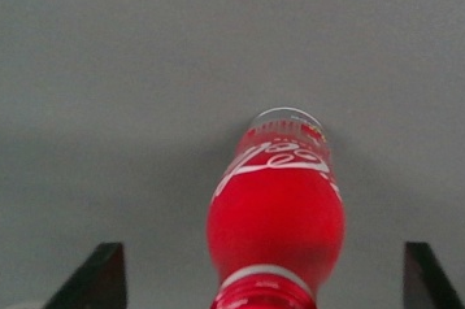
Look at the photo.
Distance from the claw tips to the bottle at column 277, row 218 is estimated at 0.016 m.
